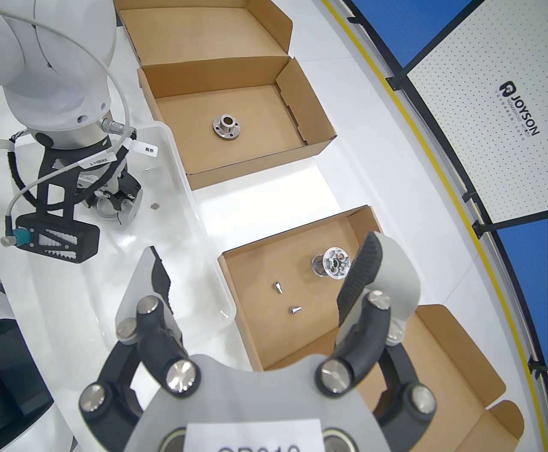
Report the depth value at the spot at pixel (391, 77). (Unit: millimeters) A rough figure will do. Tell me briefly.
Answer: The depth is 1691 mm.
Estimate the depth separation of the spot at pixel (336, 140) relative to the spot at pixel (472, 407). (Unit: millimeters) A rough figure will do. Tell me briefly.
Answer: I'd say 1059 mm.
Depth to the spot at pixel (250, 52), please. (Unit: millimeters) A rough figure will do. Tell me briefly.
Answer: Close to 411 mm.
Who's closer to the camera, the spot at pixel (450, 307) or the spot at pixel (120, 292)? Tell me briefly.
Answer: That would be the spot at pixel (120, 292).
